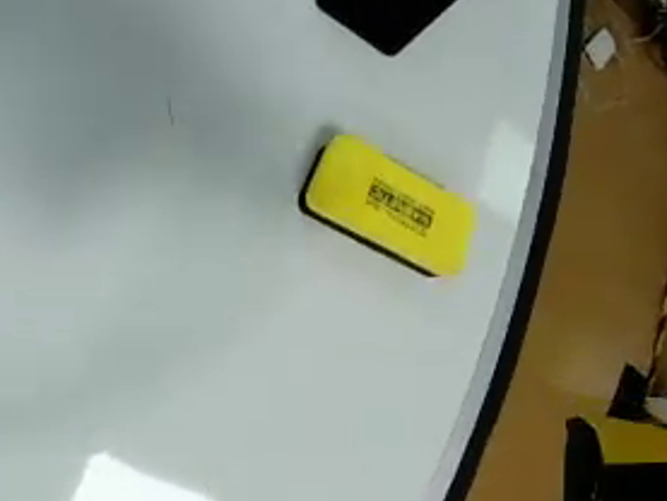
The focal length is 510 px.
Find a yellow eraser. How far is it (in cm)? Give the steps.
Location: (372, 198)
Endpoints: (373, 247), (411, 172)
Apparent span = √((411 − 373)² + (247 − 172)²) = 84 px
Actual span ≈ 5.2 cm
Depth = focal length × actual span / apparent span = 510 × 5.2 / 84 = 31.6 cm
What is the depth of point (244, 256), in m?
0.290
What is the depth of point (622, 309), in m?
1.441
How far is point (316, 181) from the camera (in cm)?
29.0
